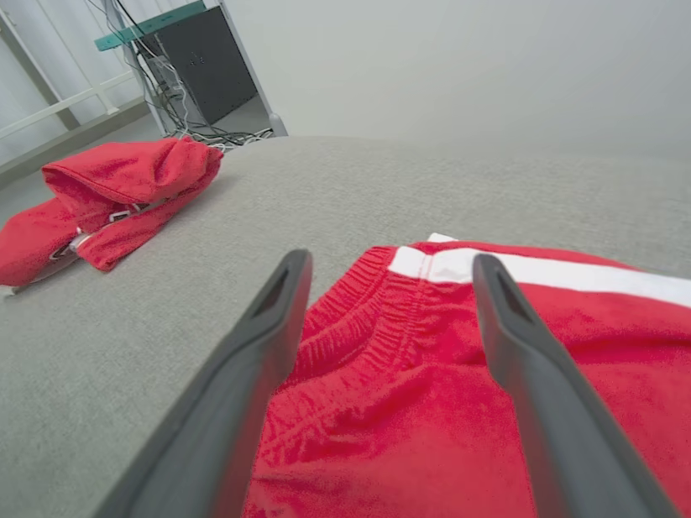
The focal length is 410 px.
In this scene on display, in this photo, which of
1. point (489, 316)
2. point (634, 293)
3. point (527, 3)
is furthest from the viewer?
point (527, 3)

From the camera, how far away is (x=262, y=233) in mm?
346

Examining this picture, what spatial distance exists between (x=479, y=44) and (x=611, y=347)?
56.7cm

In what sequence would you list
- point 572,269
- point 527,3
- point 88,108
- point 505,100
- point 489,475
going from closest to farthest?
1. point 489,475
2. point 572,269
3. point 527,3
4. point 505,100
5. point 88,108

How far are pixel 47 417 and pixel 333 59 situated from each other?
748mm

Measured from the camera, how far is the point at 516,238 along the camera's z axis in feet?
0.808

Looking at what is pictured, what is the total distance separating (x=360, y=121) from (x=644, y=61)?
1.756ft

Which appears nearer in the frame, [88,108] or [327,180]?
[327,180]

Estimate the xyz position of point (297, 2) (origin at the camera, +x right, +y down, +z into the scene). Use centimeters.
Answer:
(-9.3, -49.5, 78.0)

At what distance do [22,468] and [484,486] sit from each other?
0.809 feet

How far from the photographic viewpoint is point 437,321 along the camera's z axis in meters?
0.165

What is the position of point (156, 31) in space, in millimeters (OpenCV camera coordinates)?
(-736, -891, 1642)

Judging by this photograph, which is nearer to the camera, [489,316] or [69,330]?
[489,316]

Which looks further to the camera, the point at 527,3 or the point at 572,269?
the point at 527,3

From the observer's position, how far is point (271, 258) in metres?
0.311

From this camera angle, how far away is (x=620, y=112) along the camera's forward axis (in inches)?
19.28

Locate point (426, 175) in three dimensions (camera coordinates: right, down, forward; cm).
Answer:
(7.1, -7.5, 35.8)

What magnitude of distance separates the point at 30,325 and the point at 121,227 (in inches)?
4.08

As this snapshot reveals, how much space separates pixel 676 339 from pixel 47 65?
136.41 inches

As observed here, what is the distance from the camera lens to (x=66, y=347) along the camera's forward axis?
1.018 feet

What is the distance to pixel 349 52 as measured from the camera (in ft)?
2.506

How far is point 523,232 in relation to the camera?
0.249 metres

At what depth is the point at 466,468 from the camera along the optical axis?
0.129 m
